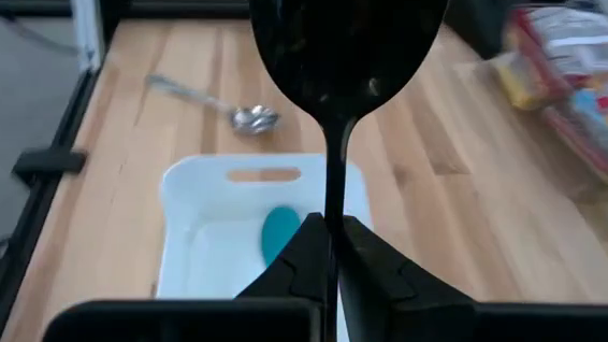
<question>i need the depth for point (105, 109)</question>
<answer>38.4cm</answer>
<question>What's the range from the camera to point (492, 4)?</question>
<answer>17.6cm</answer>
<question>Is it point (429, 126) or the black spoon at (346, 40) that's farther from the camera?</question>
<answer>point (429, 126)</answer>
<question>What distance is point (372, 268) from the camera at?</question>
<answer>7.0cm</answer>
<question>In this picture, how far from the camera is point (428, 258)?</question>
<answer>30.5cm</answer>
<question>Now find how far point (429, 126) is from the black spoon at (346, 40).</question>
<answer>34.4cm</answer>
